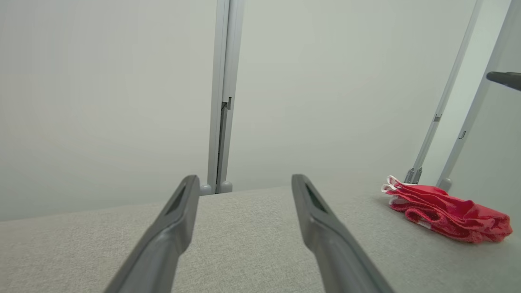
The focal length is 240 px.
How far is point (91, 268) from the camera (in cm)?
23.2
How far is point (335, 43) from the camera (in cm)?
71.9
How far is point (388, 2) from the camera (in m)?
0.74
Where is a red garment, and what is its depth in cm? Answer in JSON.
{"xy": [463, 220], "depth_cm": 33.5}
